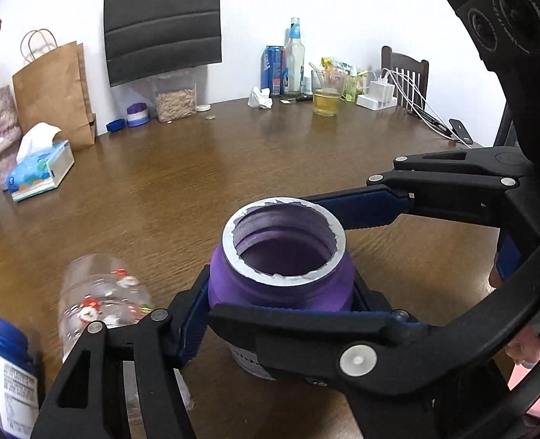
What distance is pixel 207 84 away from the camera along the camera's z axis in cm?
55.8

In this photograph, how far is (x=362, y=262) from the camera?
188 mm

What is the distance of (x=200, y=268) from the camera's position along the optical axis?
7.22 inches

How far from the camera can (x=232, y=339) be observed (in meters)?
0.068

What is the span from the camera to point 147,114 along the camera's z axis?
484 mm

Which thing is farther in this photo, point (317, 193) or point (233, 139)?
point (233, 139)

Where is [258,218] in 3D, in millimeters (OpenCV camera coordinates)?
(-4, 0, 95)

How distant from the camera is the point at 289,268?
10.9 centimetres

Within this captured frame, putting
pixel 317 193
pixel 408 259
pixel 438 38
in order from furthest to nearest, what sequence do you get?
pixel 438 38 → pixel 317 193 → pixel 408 259

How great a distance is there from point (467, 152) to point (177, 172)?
12.23 inches

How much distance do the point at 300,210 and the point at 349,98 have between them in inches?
28.46

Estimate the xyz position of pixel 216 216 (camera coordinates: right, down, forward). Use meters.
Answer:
(-0.053, -0.002, 0.231)

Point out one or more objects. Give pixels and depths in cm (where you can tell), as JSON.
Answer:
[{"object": "purple jar", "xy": [281, 278], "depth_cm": 6.6}, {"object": "clear printed cup", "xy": [101, 301]}, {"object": "wooden table", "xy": [189, 202], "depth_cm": 24.8}]

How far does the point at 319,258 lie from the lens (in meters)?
0.097

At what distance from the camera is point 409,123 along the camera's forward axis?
0.537 metres

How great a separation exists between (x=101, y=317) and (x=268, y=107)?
551mm

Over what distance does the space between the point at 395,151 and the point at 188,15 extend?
491 millimetres
